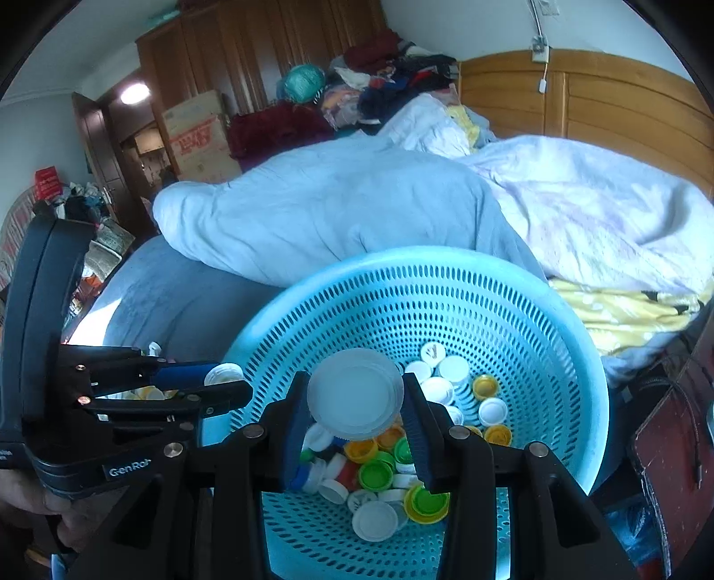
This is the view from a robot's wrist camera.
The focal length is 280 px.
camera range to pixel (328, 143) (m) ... 1.070
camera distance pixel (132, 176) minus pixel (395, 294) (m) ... 1.670
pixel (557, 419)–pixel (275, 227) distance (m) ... 0.676
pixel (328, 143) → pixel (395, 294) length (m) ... 1.031
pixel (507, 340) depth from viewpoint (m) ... 0.277
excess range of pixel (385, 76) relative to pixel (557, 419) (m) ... 1.020
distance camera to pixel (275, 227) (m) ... 0.653
